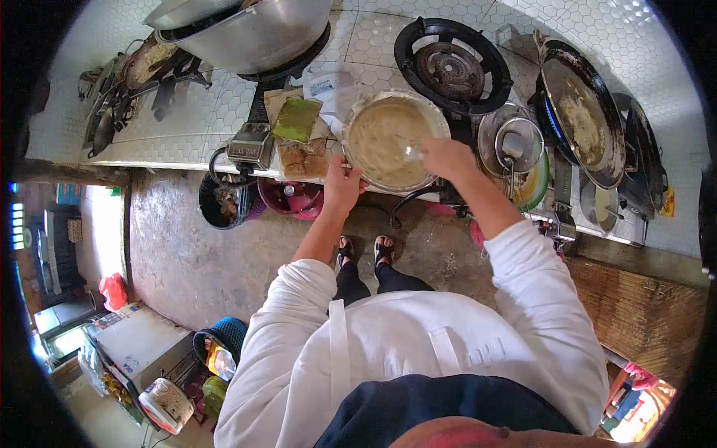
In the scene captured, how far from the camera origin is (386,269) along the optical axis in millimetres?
1187

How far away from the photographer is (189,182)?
1.23 m

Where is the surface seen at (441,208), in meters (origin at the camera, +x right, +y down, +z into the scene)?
(0.355, -0.056, 1.058)

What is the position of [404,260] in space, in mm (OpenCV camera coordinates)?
(210, 224, 1247)

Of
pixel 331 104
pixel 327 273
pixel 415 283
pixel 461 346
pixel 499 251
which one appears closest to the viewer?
pixel 461 346

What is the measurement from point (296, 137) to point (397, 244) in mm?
878

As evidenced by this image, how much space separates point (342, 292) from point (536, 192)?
2.571 feet

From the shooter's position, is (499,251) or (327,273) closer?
(499,251)

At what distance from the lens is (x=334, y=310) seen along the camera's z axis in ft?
0.91

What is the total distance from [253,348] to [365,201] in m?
1.07

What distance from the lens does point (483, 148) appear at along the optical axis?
0.52 m

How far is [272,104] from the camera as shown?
49.1 centimetres

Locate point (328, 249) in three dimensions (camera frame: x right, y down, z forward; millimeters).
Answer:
(-64, 49, 379)

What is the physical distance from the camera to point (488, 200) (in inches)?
13.42

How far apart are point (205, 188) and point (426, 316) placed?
3.795ft

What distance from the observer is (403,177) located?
50.2 centimetres

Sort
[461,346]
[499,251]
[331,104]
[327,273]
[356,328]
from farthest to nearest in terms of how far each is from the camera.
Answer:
[331,104], [327,273], [499,251], [356,328], [461,346]

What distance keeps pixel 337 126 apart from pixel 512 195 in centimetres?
51.0

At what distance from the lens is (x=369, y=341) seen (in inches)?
8.90

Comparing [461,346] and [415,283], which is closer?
[461,346]

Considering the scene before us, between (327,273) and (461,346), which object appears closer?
(461,346)

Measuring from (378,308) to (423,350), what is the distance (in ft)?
0.28

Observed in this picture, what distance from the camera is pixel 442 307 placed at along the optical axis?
0.26 metres
